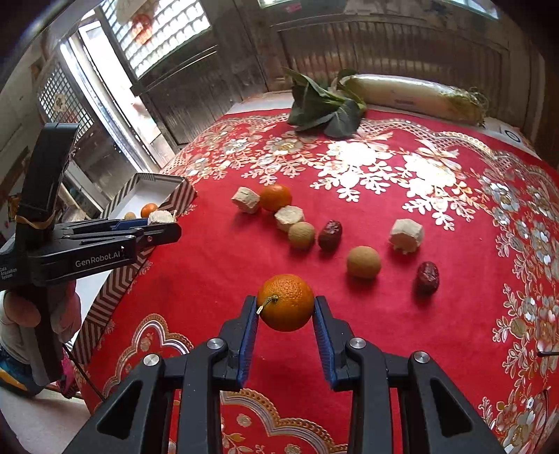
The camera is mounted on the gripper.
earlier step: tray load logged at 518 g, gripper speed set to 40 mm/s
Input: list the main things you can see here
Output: orange fruits, brown and dark red round items, pale chunks, a long leafy vegetable, a striped-rim tray, a patterned cloth, black grippers, a gloved hand
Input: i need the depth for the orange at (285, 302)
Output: Close to 10.6 cm.
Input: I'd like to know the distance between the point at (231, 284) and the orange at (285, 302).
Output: About 10.8 cm apart.
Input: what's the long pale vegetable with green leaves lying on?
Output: the table, at the far edge
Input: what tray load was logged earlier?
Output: 518 g
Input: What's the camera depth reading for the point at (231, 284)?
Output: About 20.1 cm.
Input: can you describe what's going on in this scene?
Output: a black gripper in the foreground is at an orange fruit over a table with a red and gold patterned cloth. other small round items are scattered on the cloth, with a leafy vegetable at the back. on the left, a gloved hand is by another black device next to a tray with a striped rim.
